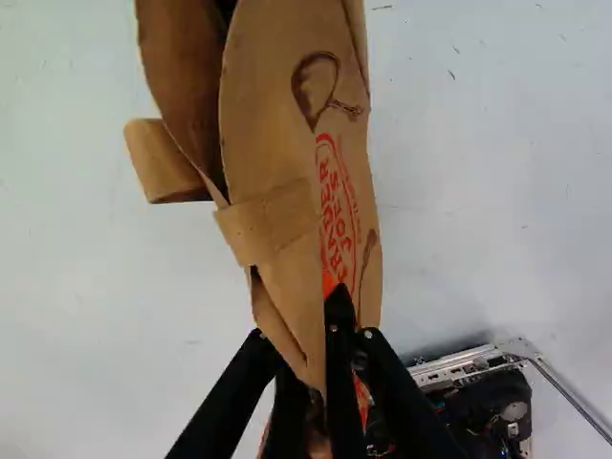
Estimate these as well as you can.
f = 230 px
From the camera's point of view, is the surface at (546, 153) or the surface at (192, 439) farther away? surface at (546, 153)
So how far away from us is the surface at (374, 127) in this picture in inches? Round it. 17
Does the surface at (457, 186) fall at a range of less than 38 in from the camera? Yes
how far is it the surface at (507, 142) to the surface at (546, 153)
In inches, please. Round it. 3
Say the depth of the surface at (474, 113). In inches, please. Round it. 16
